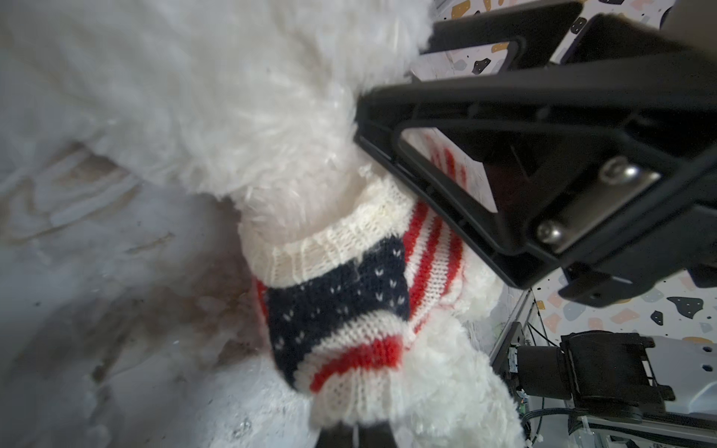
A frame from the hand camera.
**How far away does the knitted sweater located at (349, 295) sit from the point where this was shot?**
I'd say 78 mm.

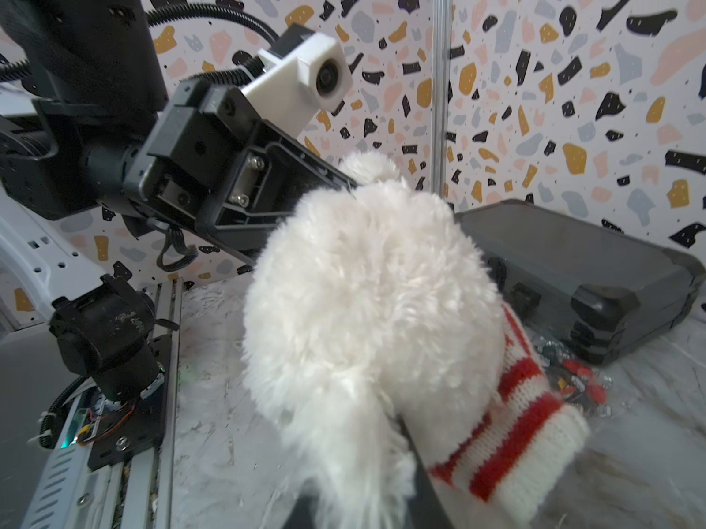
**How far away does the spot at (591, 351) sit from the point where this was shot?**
I'd say 351 mm.

